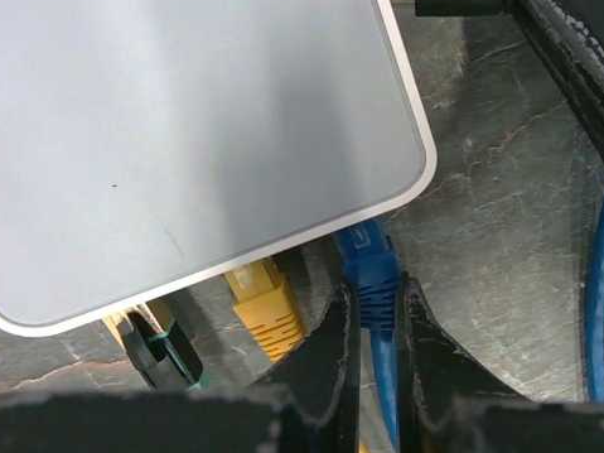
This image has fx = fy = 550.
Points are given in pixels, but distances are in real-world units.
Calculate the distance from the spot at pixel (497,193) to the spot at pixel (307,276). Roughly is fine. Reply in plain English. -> From the spot at pixel (497,193) to the spot at pixel (307,276) it is 6 centimetres.
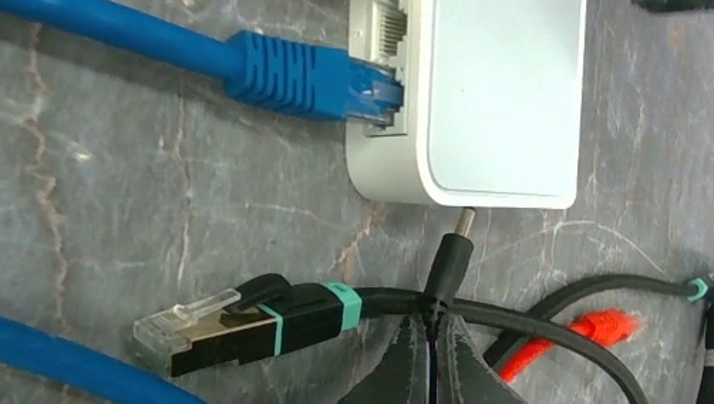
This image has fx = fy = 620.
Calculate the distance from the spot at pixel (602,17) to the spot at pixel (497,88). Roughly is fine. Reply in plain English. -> From the spot at pixel (602,17) to the spot at pixel (497,88) it is 11 centimetres.
